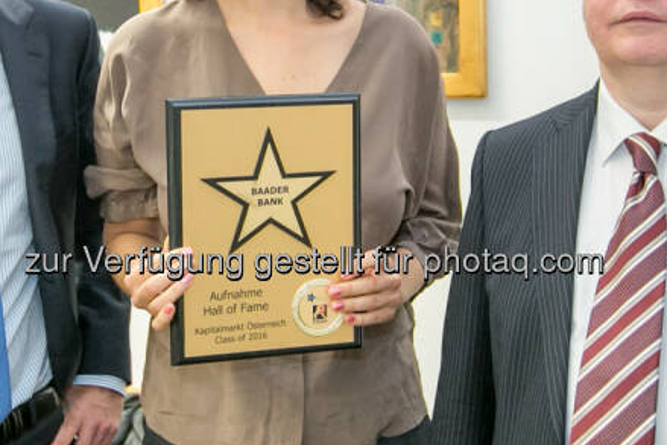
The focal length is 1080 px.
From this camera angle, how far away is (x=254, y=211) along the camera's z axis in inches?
64.5

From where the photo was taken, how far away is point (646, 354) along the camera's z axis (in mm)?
1371

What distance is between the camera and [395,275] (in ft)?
5.70

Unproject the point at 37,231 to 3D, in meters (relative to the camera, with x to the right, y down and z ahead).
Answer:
(-0.49, 0.01, 1.79)

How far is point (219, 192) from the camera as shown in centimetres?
161

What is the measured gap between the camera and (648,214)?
1413mm

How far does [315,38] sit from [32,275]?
615mm

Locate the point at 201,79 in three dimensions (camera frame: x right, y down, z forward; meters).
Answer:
(-0.22, -0.23, 1.76)

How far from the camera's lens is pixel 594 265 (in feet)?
4.77

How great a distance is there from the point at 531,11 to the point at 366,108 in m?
1.26

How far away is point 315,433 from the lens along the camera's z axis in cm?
171

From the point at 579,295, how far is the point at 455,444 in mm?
313

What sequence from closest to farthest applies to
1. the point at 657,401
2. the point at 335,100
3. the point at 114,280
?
the point at 657,401 < the point at 335,100 < the point at 114,280

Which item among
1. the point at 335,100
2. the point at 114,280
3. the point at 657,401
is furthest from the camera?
the point at 114,280

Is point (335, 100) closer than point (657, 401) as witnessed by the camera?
No

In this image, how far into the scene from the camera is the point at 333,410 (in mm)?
1722

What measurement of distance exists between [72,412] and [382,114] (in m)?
0.75

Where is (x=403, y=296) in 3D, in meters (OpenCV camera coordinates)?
(0.11, 0.12, 1.76)

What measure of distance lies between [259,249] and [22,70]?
1.75 feet

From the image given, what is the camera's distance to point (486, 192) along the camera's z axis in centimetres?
162

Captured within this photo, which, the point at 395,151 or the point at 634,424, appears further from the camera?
the point at 395,151

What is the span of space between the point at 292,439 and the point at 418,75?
0.64 meters

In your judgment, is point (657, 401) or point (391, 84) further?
point (391, 84)
